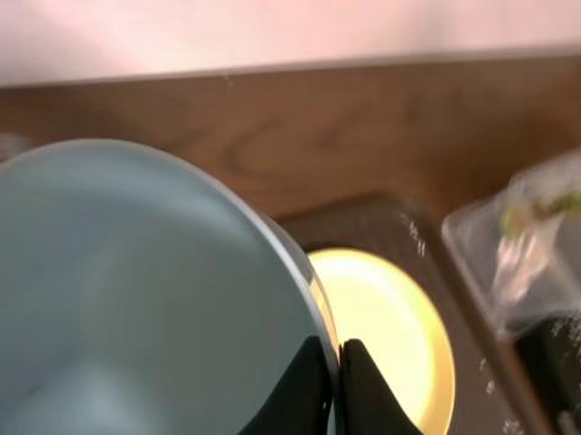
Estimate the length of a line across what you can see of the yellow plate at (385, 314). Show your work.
True size ≈ 16.8 cm
Opposite edges: (321, 250), (454, 396)
Size in the image = sqrt((454 - 321)^2 + (396 - 250)^2) = 197 px
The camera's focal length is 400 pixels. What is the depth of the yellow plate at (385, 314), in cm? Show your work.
Depth = focal length * true size / size in the image = 400 * 16.8 / 197 = 34.1 cm
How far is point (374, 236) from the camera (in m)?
0.39
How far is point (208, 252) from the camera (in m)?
0.13
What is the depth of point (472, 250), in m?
0.42
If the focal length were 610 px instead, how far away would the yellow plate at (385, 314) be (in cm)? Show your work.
Depth = focal length * true size / size in the image = 610 * 16.8 / 197 = 52.0 cm
